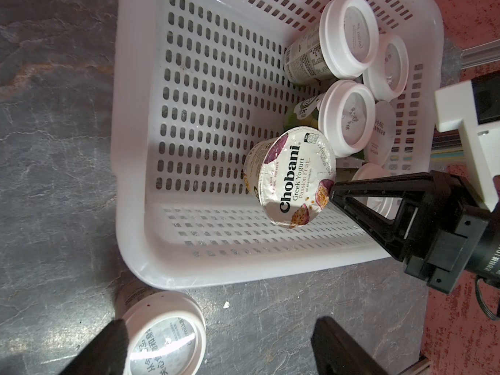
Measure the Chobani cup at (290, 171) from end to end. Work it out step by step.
Real size ≈ 8.9 cm
Edge pixels: (276, 138), (311, 220)
Size in the image = √((311 - 276)² + (220 - 138)²) = 89 px
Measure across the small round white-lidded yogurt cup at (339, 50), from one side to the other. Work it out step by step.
Real size ≈ 6.6 cm
Edge pixels: (312, 26), (362, 71)
Size in the image = √((362 - 312)² + (71 - 26)²) = 67 px
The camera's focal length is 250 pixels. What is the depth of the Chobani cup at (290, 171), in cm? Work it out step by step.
Depth = focal length · real size / size in the image = 250 · 8.9 / 89 = 25.0 cm
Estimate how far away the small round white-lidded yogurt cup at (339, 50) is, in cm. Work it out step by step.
Depth = focal length · real size / size in the image = 250 · 6.6 / 67 = 24.6 cm
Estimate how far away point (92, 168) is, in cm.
21.1
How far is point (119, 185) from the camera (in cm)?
12.5
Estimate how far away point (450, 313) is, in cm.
60.9
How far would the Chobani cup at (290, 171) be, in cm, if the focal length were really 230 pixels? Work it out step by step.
Depth = focal length · real size / size in the image = 230 · 8.9 / 89 = 23.0 cm
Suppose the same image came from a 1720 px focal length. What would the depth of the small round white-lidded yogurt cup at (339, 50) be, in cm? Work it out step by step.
Depth = focal length · real size / size in the image = 1720 · 6.6 / 67 = 169.4 cm
